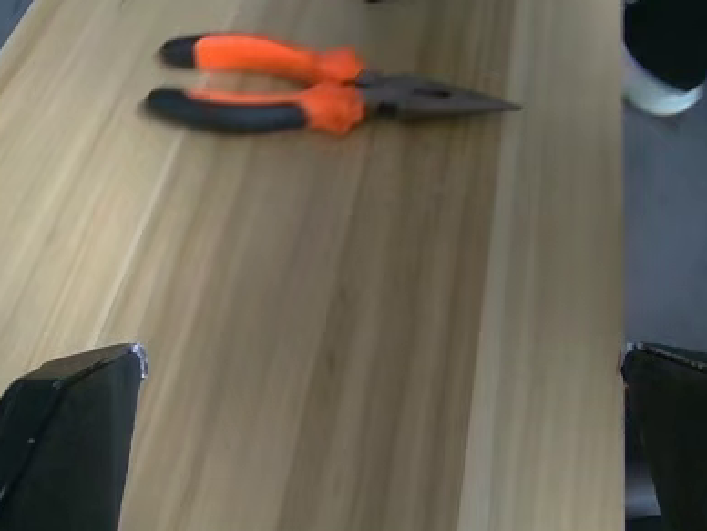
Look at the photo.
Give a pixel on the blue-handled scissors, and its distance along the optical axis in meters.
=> I can't spot any blue-handled scissors.
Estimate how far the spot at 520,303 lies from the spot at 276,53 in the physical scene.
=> 0.153 meters
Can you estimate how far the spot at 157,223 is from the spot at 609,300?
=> 0.179 meters
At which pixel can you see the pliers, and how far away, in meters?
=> 334,106, 0.308 meters
